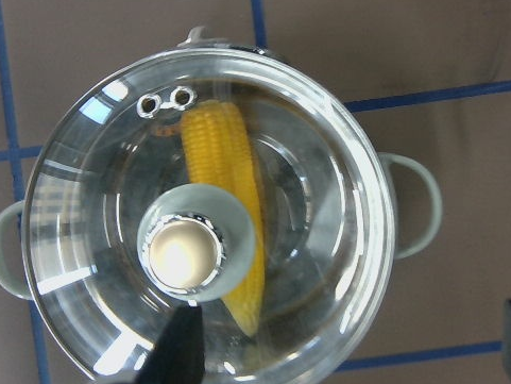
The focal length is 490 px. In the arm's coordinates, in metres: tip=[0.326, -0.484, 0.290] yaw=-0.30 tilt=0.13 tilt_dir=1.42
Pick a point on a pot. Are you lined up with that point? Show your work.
Pot: pixel (143, 162)
Going straight down, the gripper lands at: (336, 220)
Gap right in the picture ≈ -0.141 m
Gap up in the picture ≈ 0.044 m
Picture right, in the arm's axes = (cos(yaw), sin(yaw)) = (cos(-0.30), sin(-0.30)) = (0.955, -0.296)
Picture up, in the arm's axes = (-sin(yaw), cos(yaw)) = (0.296, 0.955)
Move = gap right * picture right + gap up * picture up = -0.141 * (0.955, -0.296) + 0.044 * (0.296, 0.955) = (-0.122, 0.084) m
Target = tip + move = (0.326, -0.484) + (-0.122, 0.084) = (0.204, -0.400) m
Length of the move = sqrt((-0.122)^2 + 0.084^2) = 0.148 m
Lined up (within 0.02 m)? 0.148 >= 0.02, so no
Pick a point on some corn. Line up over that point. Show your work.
Corn: pixel (217, 146)
Going straight down, the gripper lands at: (336, 220)
Gap right in the picture ≈ -0.084 m
Gap up in the picture ≈ 0.056 m
Picture right, in the arm's axes = (cos(yaw), sin(yaw)) = (cos(-0.30), sin(-0.30)) = (0.955, -0.296)
Picture up, in the arm's axes = (-sin(yaw), cos(yaw)) = (0.296, 0.955)
Move = gap right * picture right + gap up * picture up = -0.084 * (0.955, -0.296) + 0.056 * (0.296, 0.955) = (-0.064, 0.078) m
Target = tip + move = (0.326, -0.484) + (-0.064, 0.078) = (0.262, -0.406) m
Length of the move = sqrt((-0.064)^2 + 0.078^2) = 0.101 m
Lined up before moving (within 0.02 m)? 0.101 >= 0.02, so no
